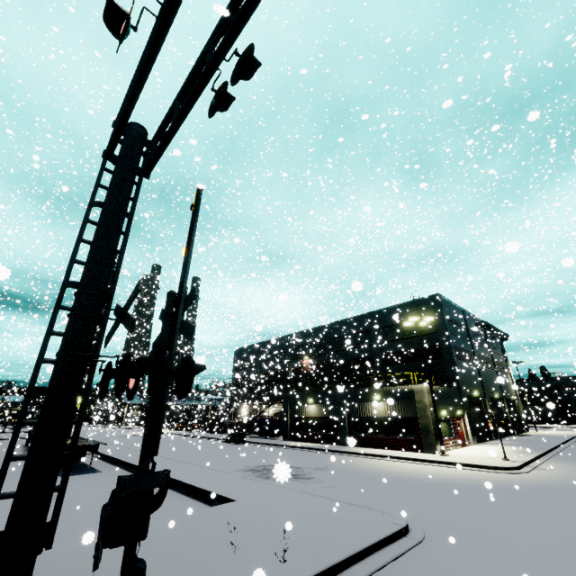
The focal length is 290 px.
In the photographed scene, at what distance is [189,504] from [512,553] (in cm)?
1070

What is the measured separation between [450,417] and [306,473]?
15957 millimetres

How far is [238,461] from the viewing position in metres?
20.5

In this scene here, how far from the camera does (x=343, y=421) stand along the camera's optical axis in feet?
90.3

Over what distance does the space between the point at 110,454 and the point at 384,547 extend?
2304 cm

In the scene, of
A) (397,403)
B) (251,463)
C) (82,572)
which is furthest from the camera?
(397,403)

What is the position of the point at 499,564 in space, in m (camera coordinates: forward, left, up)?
(6.39, -4.68, -6.14)

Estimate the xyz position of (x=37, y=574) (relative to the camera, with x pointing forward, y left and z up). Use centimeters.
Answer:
(564, 491, -562)

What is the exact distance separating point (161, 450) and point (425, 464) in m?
22.6

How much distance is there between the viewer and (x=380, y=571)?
6.15 m

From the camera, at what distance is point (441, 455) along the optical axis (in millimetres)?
20203

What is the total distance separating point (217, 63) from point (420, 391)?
25.0 m

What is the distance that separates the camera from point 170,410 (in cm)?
7294

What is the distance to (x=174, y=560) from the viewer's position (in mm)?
6152

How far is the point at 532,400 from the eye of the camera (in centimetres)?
7025

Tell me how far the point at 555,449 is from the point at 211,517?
30.2 meters

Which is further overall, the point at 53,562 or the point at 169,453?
the point at 169,453

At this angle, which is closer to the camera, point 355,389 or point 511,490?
point 511,490

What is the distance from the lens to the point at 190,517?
8.72 m

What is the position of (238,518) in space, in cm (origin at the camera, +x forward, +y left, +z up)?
(854, 148, -684)

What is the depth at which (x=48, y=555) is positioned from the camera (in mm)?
6410

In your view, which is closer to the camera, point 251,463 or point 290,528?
point 290,528

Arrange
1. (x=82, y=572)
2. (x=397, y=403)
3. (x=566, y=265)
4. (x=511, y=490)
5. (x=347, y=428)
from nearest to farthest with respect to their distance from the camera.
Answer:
(x=566, y=265)
(x=82, y=572)
(x=511, y=490)
(x=397, y=403)
(x=347, y=428)
